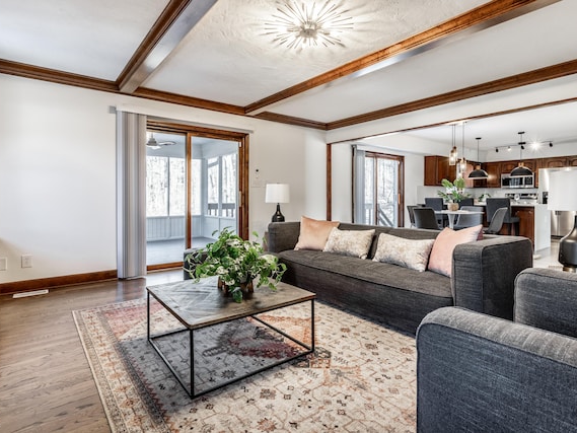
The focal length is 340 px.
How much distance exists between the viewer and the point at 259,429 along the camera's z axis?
1.51 m

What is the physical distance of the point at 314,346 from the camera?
2.30 m

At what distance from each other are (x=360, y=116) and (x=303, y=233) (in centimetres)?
277

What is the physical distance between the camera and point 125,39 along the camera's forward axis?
304 cm

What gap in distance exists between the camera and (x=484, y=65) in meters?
3.57

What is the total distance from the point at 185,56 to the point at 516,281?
3392 mm

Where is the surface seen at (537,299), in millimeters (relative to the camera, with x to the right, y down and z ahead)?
(909, 303, 1218)

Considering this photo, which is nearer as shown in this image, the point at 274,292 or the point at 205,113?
the point at 274,292

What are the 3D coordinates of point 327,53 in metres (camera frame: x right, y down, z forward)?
(0.38, -1.61, 3.33)

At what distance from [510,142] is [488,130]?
6.94 feet

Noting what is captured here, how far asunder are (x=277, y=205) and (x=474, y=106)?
3.11m

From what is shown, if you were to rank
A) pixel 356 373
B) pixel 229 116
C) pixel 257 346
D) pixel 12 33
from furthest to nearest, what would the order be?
1. pixel 229 116
2. pixel 12 33
3. pixel 257 346
4. pixel 356 373

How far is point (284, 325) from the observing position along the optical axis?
2.71 meters

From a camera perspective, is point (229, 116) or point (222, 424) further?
point (229, 116)

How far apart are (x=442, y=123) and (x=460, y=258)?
122 inches

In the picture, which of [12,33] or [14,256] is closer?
[12,33]

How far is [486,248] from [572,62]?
275 cm

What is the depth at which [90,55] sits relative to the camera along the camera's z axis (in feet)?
11.1

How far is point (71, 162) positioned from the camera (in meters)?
3.95

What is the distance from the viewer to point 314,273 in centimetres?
326

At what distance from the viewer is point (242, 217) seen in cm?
544

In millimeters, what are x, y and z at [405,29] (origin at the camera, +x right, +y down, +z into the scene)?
(983, -1571, 2830)

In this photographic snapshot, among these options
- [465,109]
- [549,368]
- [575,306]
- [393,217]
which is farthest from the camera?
[393,217]
